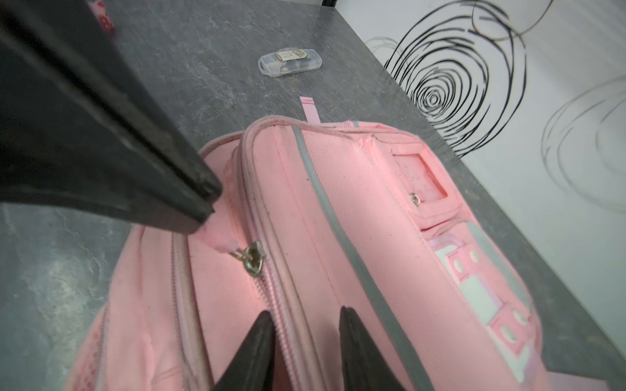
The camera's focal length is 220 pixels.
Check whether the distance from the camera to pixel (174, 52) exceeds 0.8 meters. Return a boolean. False
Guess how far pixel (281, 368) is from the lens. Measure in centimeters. The estimated depth of pixel (281, 368) from the camera is 8.1 centimeters.
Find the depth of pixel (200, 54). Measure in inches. Relative to the camera, pixel (200, 54) sits at a depth of 14.5 inches.
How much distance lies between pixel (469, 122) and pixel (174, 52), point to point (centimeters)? In the real scene, pixel (469, 122) and pixel (174, 52) are separated by 60.0 centimeters, point to point.
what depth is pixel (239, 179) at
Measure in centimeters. The estimated depth of pixel (239, 179) from the camera is 12.0 centimeters.
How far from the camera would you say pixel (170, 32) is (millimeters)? Looking through the camera, pixel (170, 32) is about 371 millimeters away.
